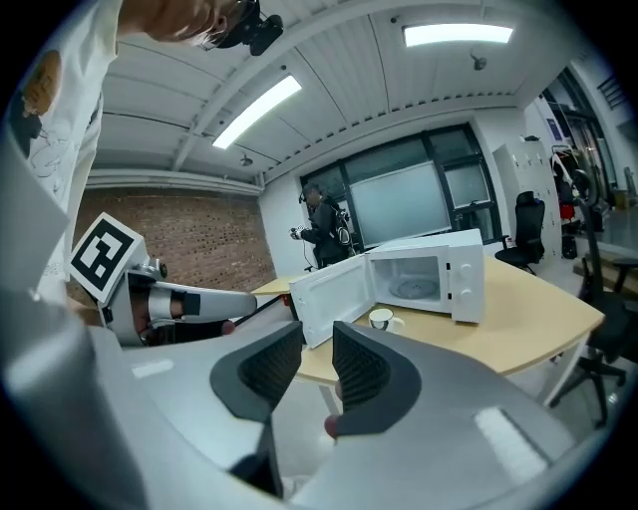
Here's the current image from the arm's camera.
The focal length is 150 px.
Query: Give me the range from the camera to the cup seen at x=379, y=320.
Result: approx. 15.7 inches
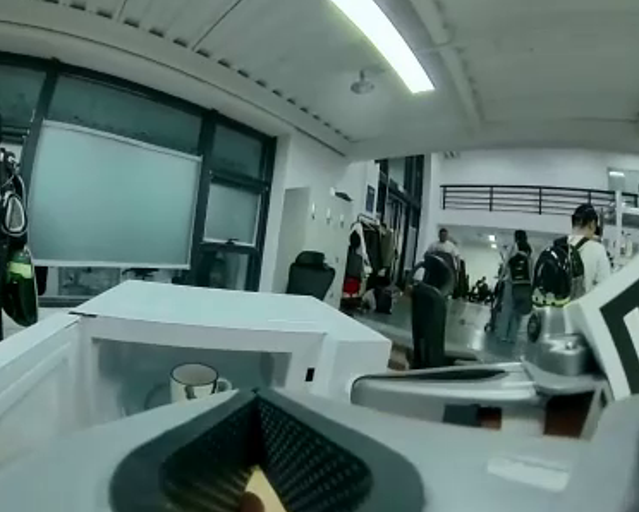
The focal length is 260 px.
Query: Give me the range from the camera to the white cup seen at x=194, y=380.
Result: approx. 13.1 inches
